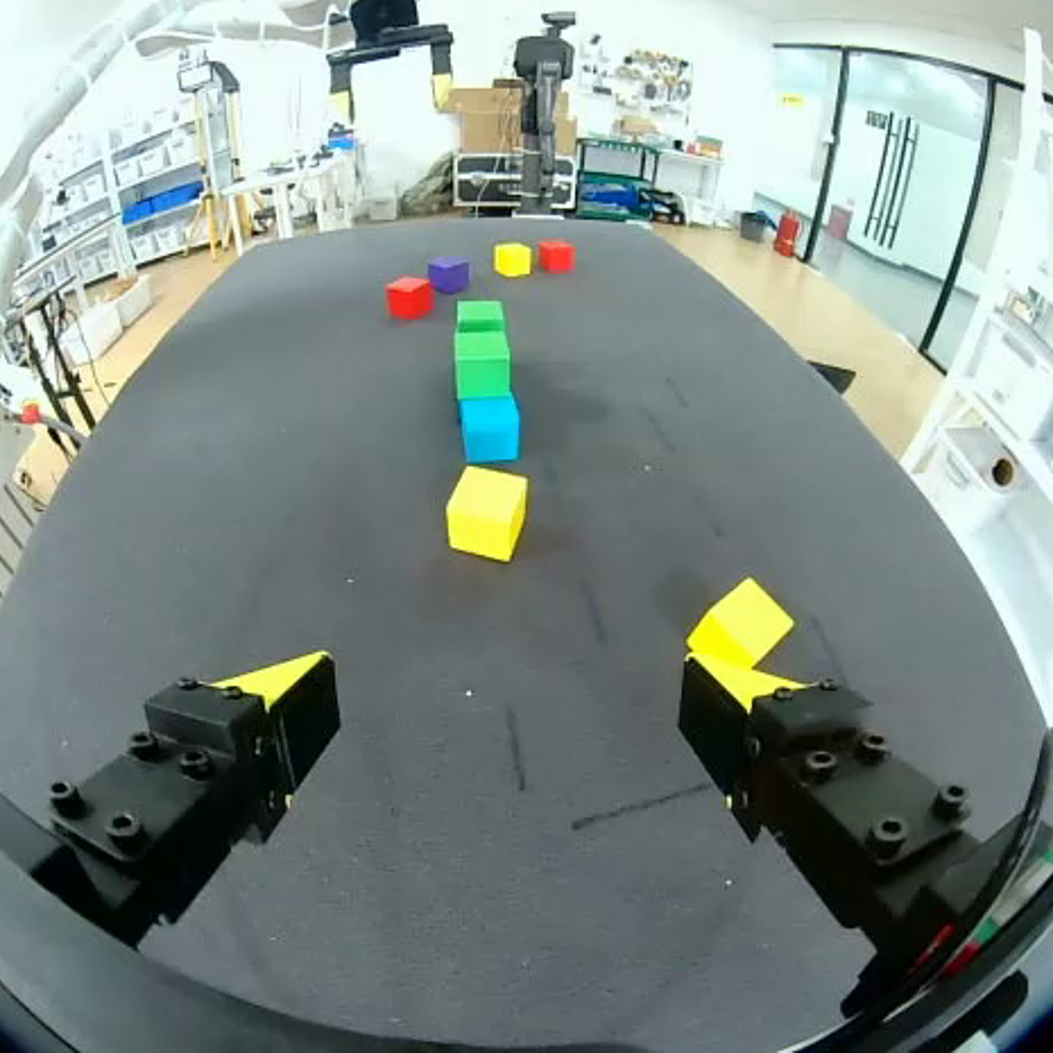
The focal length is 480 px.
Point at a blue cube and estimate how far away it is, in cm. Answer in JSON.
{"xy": [490, 417], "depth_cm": 26.3}
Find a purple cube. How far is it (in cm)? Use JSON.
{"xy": [449, 272], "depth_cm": 44.0}
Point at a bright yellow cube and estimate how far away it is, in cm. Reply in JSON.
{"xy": [508, 259], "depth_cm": 48.8}
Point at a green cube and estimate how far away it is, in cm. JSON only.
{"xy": [483, 361], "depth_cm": 25.4}
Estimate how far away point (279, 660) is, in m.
0.183
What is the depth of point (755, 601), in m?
0.183
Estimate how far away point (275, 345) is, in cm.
37.7
